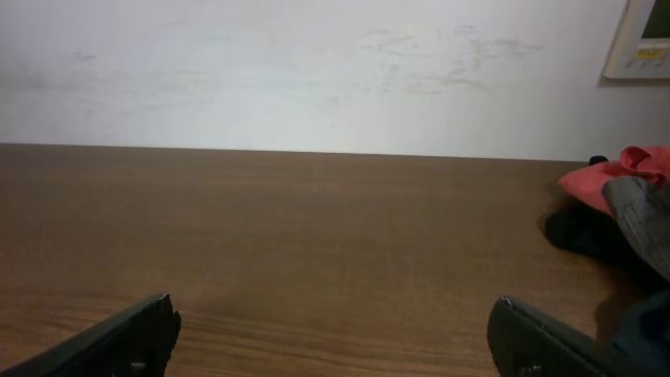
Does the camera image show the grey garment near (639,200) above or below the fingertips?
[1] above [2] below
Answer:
1
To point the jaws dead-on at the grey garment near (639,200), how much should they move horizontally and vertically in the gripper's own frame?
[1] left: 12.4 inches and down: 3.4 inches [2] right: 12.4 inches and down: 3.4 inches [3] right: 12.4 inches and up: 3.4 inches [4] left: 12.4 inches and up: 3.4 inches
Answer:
2
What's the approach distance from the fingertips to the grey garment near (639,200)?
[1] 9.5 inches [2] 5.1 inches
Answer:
1
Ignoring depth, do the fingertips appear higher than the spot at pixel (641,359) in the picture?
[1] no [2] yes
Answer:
2
